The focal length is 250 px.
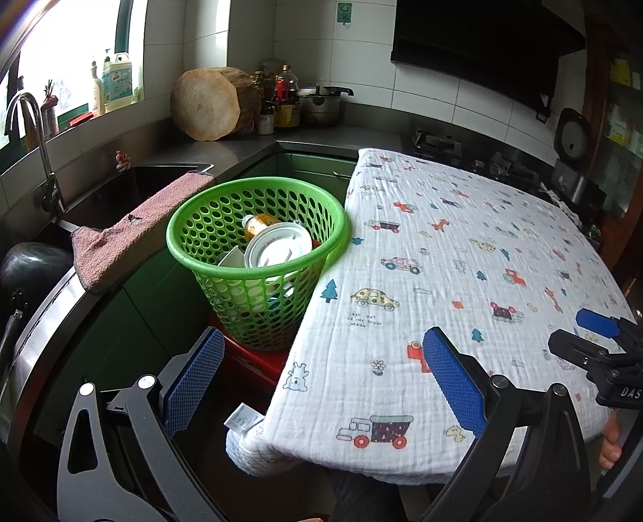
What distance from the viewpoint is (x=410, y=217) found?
1.298 ft

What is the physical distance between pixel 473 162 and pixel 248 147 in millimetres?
862

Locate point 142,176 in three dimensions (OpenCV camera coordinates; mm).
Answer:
(-605, -277, 627)

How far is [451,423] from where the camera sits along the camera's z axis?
15.2 centimetres

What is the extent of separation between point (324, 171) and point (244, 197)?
449 mm

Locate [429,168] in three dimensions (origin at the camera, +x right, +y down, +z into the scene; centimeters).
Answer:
(30.4, -26.0, 63.3)

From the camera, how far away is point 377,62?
0.92 metres

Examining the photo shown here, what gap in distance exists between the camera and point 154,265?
0.38 meters

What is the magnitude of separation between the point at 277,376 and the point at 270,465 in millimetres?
264

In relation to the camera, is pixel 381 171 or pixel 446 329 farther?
pixel 381 171

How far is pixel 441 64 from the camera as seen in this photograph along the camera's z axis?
0.79 meters

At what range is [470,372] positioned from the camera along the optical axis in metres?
0.07

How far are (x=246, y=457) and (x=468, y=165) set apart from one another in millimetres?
1064

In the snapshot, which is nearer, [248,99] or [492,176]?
[248,99]

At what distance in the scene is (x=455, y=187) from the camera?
54.1 centimetres

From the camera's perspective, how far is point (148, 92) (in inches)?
24.49

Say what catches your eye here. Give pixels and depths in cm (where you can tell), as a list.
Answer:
- cloth-covered counter (461, 261): 31.7 cm
- yellow-labelled bottle (259, 224)
- white round lid (277, 249): 34.4 cm
- basket (257, 256): 34.6 cm
- pink towel (132, 233): 33.8 cm

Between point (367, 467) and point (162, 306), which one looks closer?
point (367, 467)
